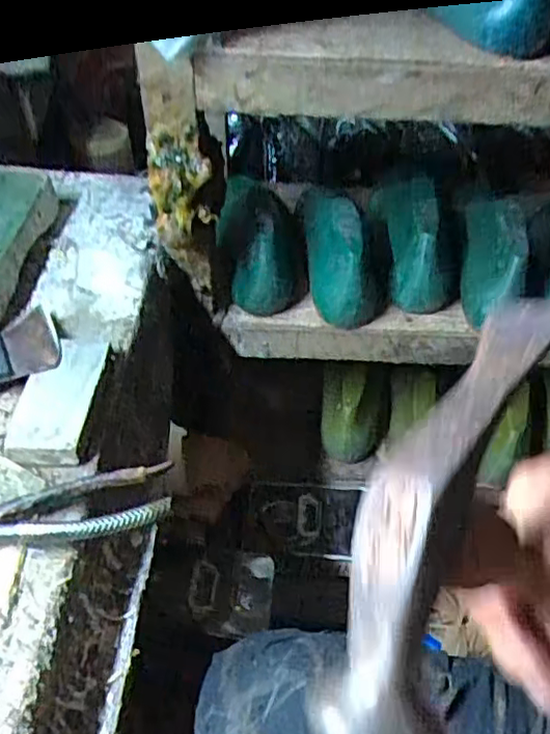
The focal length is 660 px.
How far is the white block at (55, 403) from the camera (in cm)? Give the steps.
Opposite edges: (70, 340), (37, 466)
Physical size ≈ 9.2 cm
Apparent size = √((70 - 37)² + (466 - 340)²) = 130 px
Distance from the camera = focal length × physical size / apparent size = 660 × 9.2 / 130 = 46.7 cm
